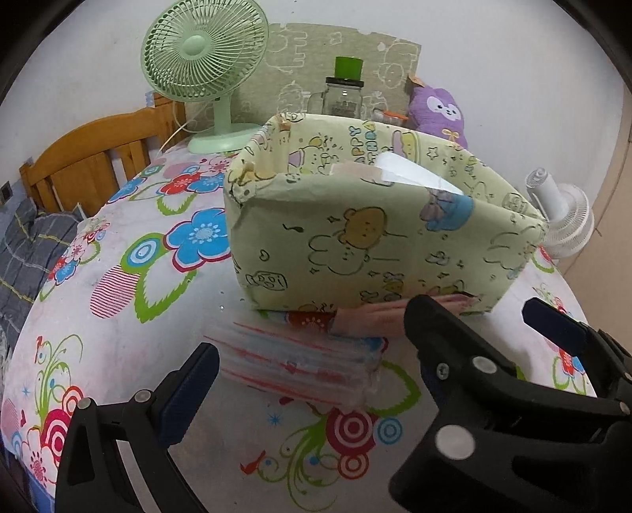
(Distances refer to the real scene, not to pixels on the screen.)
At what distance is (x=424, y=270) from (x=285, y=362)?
9.7 centimetres

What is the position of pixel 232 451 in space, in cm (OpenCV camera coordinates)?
(-4.6, 9.4, 9.9)

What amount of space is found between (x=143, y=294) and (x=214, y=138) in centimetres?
35.5

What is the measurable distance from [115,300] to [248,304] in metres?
0.123

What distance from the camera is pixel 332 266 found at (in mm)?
122

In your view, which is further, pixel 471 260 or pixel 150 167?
pixel 150 167

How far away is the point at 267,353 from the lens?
14.2 centimetres

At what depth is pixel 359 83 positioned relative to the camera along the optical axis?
33.2cm

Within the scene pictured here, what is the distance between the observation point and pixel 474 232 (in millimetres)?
105

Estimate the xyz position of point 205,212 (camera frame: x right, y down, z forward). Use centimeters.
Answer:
(-12.4, -7.0, 23.9)

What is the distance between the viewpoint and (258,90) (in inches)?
17.13

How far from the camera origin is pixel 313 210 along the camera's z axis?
0.312 ft

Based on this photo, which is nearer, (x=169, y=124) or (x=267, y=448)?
(x=267, y=448)

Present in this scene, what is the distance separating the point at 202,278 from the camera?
17.7cm

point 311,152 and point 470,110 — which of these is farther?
point 470,110

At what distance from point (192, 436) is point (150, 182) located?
36.3 centimetres

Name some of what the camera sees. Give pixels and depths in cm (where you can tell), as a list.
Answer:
- folded pink cloth (371,320): 13.0 cm
- pale green cartoon-print fabric box (375,237): 10.7 cm
- wooden chair (95,158)

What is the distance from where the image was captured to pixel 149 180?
299 mm
